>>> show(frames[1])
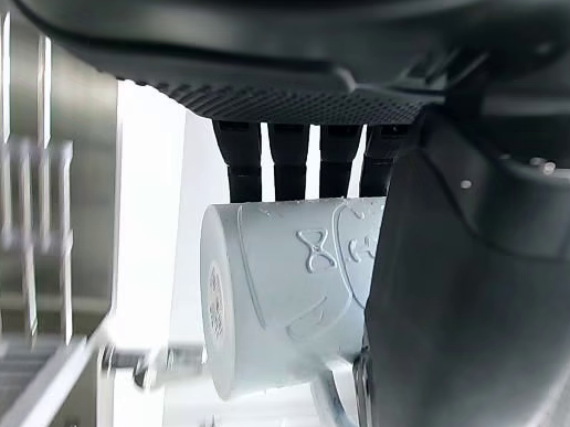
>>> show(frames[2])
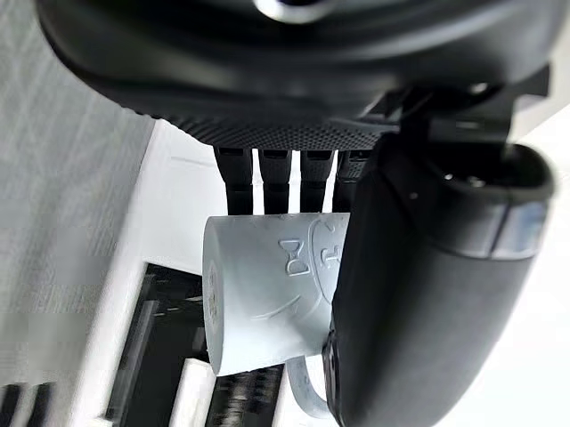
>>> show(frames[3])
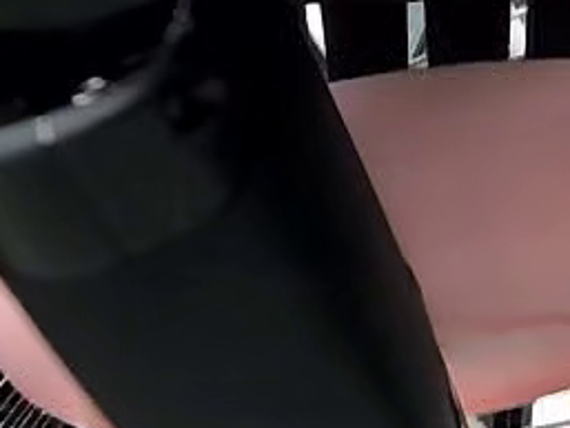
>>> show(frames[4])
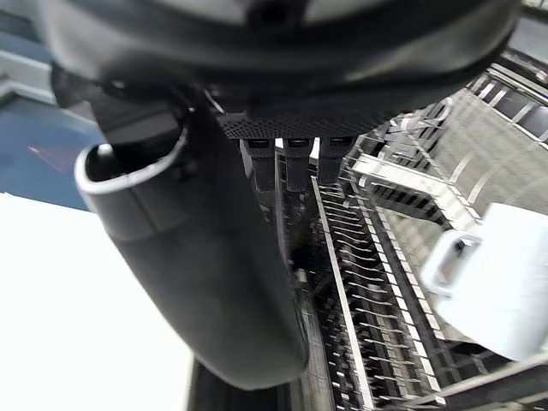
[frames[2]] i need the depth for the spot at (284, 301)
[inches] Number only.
4.1
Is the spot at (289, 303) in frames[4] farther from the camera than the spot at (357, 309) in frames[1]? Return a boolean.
False
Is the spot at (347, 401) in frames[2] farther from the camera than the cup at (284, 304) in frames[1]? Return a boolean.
False
